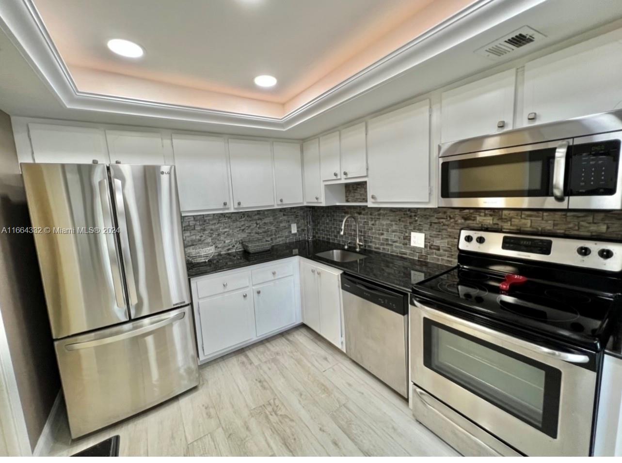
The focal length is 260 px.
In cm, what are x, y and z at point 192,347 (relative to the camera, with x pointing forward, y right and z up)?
(210, -96, -94)

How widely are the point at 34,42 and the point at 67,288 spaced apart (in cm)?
131

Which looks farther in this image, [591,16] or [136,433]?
[136,433]

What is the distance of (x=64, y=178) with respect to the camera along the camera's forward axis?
1.55 metres

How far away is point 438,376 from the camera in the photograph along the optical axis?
1544mm

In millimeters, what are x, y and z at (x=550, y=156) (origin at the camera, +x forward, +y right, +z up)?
(1224, 1131, 354)

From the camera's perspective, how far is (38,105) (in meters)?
1.64

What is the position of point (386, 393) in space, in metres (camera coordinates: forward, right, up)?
(2.01, 0.58, -1.26)

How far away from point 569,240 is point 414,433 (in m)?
1.47

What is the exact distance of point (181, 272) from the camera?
1.97 metres

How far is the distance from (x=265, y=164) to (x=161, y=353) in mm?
1993

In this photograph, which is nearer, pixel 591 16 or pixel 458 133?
pixel 591 16

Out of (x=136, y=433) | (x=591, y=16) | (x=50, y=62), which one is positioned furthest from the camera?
(x=136, y=433)

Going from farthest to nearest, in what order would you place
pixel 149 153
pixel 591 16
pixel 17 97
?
pixel 149 153
pixel 17 97
pixel 591 16

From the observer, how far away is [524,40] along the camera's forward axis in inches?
47.2

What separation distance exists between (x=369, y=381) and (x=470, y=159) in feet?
6.02

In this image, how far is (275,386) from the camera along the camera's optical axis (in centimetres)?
215

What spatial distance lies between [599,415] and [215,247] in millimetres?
2921

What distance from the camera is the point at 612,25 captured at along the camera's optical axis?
42.4 inches

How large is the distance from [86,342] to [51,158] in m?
1.34

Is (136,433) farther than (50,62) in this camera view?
Yes

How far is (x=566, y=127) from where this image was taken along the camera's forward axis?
1.17 m

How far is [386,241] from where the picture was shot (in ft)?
8.27
